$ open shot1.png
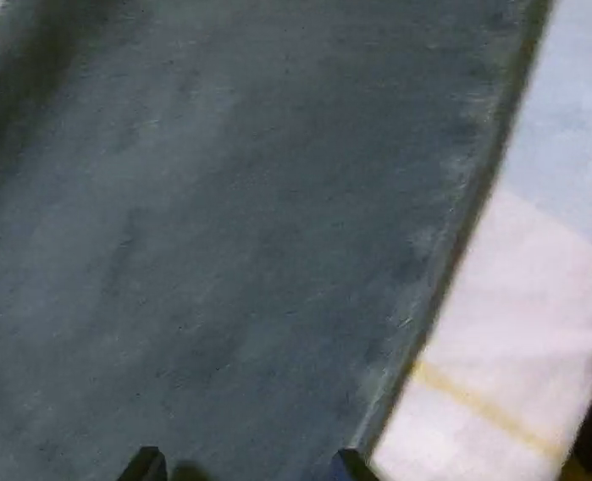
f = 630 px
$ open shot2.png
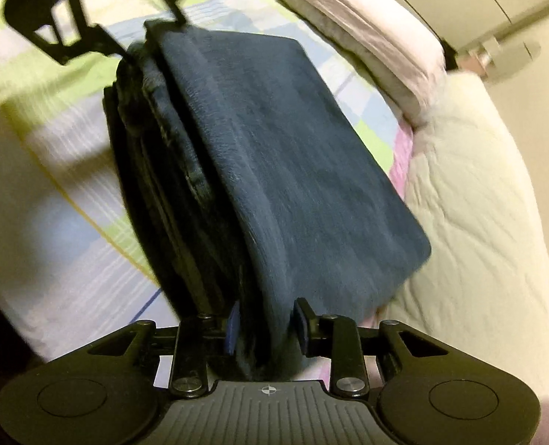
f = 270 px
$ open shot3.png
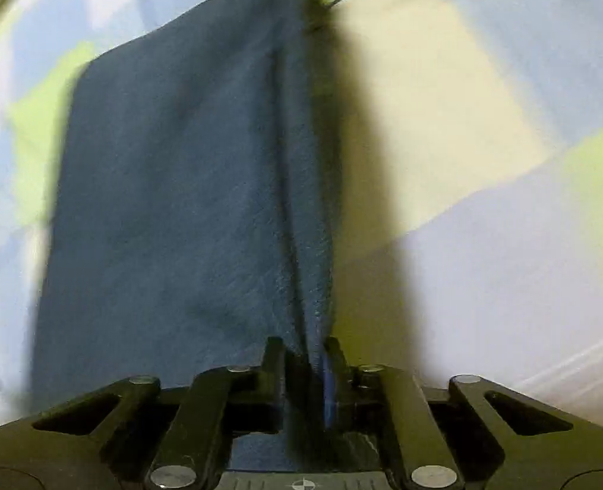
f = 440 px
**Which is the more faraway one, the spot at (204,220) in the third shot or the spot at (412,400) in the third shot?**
the spot at (204,220) in the third shot

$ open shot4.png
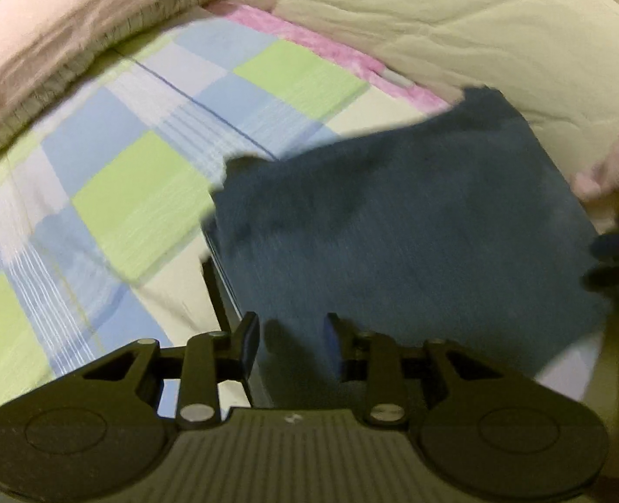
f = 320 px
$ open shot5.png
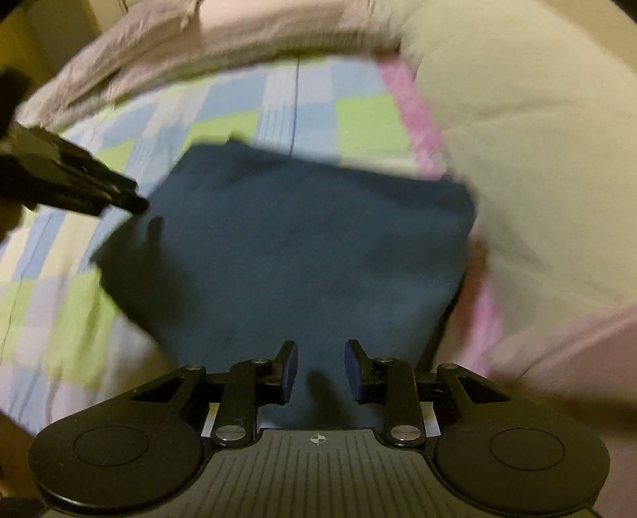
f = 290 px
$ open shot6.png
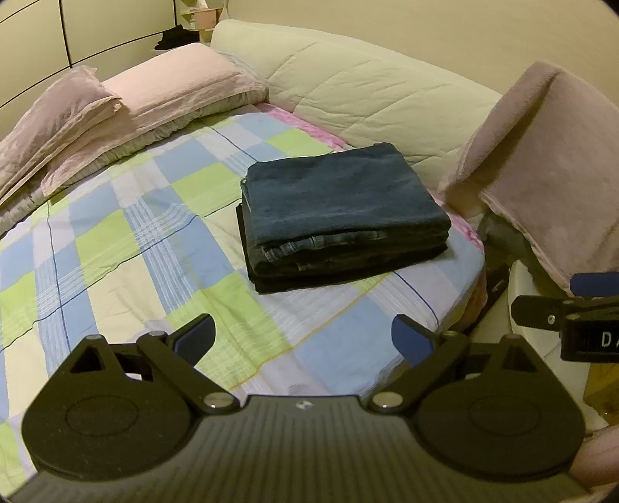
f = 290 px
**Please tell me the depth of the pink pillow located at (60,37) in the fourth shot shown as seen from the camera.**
27.6 cm

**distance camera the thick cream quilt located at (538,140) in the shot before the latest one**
19.4 cm

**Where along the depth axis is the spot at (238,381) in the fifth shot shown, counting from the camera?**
8.2 cm

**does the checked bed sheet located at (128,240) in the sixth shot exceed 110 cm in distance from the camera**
no

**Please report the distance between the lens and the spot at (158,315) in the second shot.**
22.4 cm

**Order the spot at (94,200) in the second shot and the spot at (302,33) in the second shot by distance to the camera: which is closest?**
the spot at (94,200) in the second shot

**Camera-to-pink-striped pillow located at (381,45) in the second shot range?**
55.0 cm

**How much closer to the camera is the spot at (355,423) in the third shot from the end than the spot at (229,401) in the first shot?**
11.5 cm

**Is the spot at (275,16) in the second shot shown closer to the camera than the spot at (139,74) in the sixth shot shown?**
yes

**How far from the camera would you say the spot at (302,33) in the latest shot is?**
70.1 cm

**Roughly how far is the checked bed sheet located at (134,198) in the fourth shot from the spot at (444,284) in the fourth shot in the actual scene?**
29.7 cm

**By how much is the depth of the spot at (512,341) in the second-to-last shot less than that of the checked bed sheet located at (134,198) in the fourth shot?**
10.7 cm

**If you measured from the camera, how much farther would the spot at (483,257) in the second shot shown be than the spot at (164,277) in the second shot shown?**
7.2 cm

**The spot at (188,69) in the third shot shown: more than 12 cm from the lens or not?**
yes

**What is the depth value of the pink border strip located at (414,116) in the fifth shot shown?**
41.9 cm

